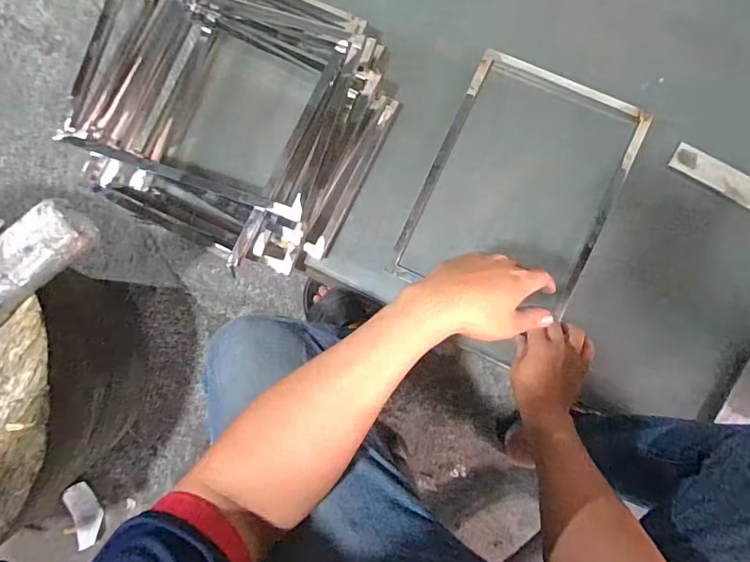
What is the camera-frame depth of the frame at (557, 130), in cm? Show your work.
Opposite edges: (513, 56), (411, 276)
Actual size across the line of sight ≈ 34.7 cm
Size in the image = sqrt((513 - 411)^2 + (276 - 56)^2) = 242 px
Focal length ≈ 490 px
Distance from the camera = focal length * actual size / size in the image = 490 * 34.7 / 242 = 70.3 cm
